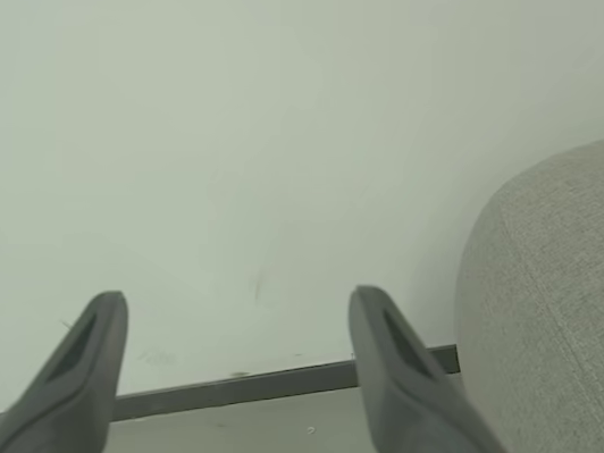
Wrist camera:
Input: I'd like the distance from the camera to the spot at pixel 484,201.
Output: About 60.4 centimeters from the camera.
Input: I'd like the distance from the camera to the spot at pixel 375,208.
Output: About 60.8 centimeters from the camera.
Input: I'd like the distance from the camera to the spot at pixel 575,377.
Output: About 29.4 centimeters from the camera.
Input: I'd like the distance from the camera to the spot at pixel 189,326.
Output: About 70.1 centimeters from the camera.
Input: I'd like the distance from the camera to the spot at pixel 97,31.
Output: About 51.4 centimeters from the camera.
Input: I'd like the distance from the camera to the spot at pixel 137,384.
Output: About 75.4 centimeters from the camera.
